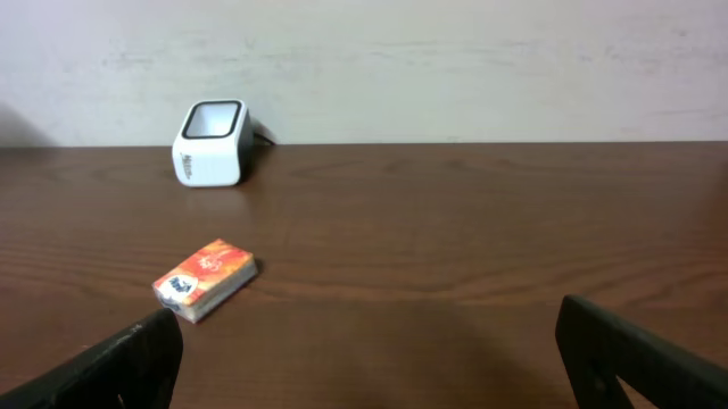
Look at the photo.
Q1. Is the statement 'the white boxy barcode scanner is to the left of the gripper, as the camera sees it' true or false?
A1. true

Q2. Were the white boxy barcode scanner moved across to the gripper's other side, would it appear left of the gripper in the image?
A2. no

